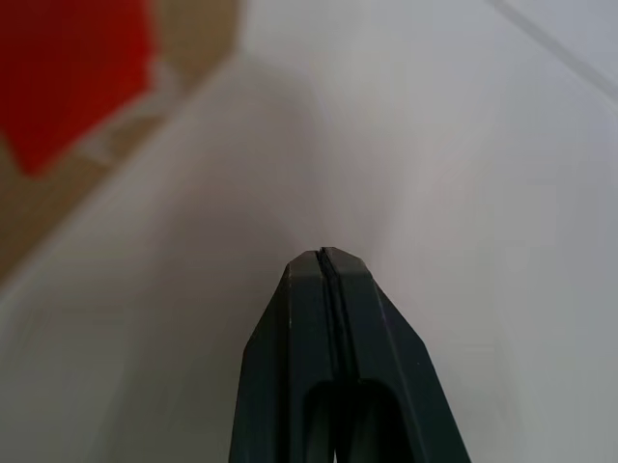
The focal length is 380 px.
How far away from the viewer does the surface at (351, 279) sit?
About 7.1 centimetres

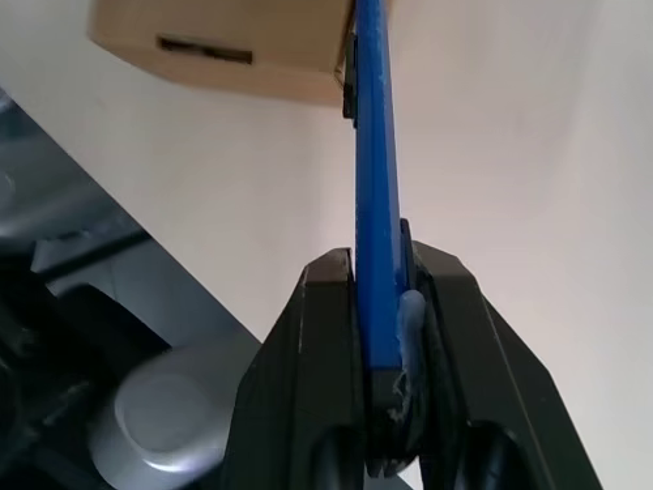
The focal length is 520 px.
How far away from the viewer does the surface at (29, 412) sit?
About 36.7 centimetres

